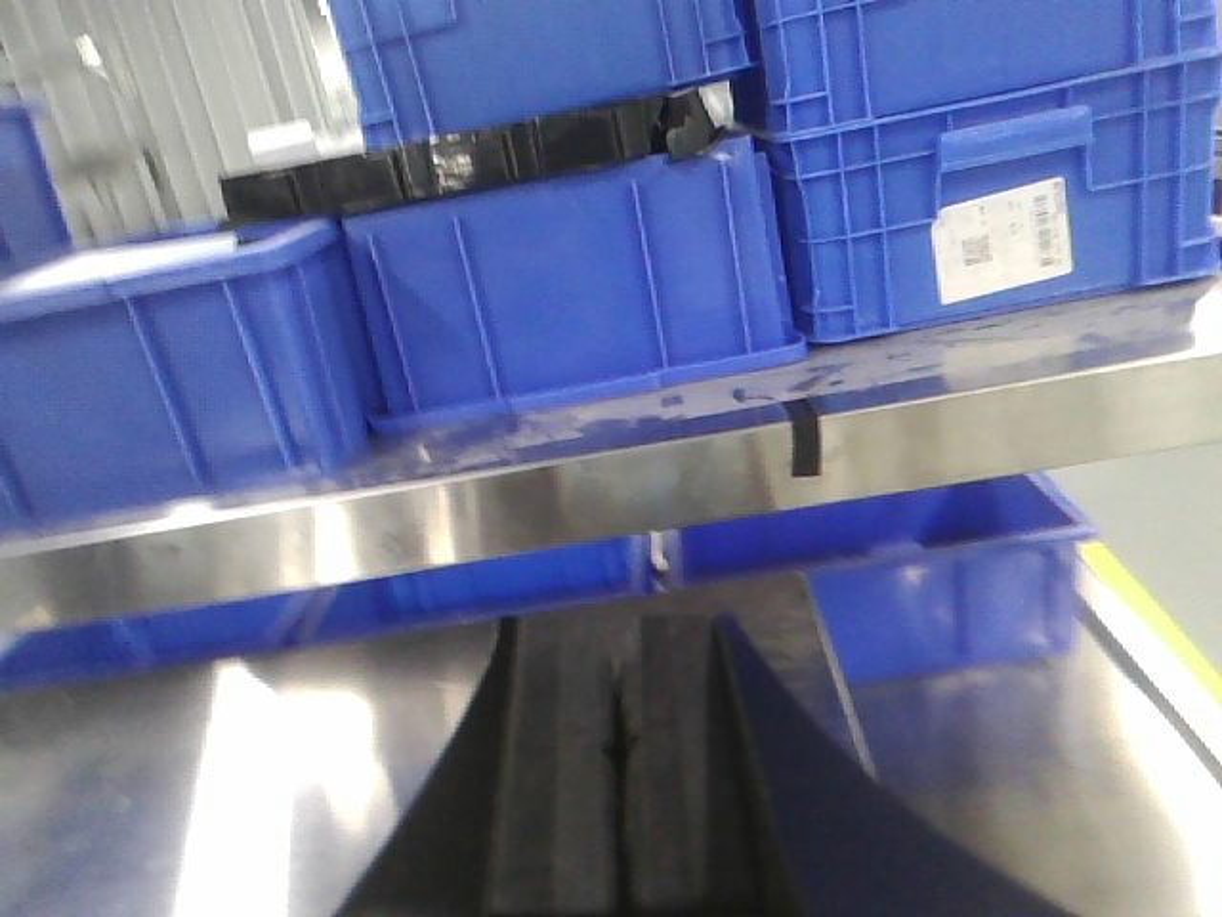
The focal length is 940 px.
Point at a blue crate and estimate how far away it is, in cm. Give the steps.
Position in the image: (613, 281)
Endpoints: (371, 330), (777, 247)
Size in the image = sqrt((777 - 371)^2 + (330 - 247)^2) = 414 px
Actual size ≈ 33.0 cm
Depth = focal length * actual size / size in the image = 940 * 33.0 / 414 = 74.9 cm
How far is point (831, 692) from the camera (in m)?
0.493
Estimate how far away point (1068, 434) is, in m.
0.575
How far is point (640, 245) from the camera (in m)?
0.716
